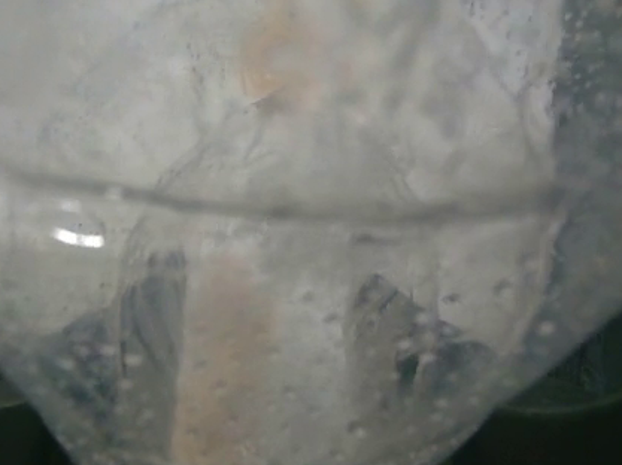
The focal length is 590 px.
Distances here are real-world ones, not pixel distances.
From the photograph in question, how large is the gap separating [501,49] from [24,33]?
7.98 inches

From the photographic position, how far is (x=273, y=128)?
0.234 metres

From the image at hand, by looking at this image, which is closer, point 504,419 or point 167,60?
point 504,419

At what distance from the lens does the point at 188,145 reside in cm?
23.3

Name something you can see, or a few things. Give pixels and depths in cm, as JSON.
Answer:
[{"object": "plain bottle", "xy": [255, 215], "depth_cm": 22.8}]

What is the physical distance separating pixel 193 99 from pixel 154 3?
47 mm

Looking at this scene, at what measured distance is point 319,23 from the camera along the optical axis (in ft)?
0.788

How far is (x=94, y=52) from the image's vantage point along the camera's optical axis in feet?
0.782

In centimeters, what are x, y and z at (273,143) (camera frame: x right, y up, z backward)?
(-1.5, 3.6, -23.3)

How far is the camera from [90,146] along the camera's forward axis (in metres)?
0.230

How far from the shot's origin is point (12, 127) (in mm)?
229

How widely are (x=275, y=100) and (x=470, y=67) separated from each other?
82 millimetres

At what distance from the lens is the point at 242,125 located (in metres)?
0.234

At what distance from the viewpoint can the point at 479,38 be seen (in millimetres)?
246

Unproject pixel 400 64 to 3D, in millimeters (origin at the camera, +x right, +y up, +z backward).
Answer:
(37, 69, -242)

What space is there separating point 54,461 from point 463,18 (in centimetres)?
23.0

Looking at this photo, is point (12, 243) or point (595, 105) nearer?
point (12, 243)
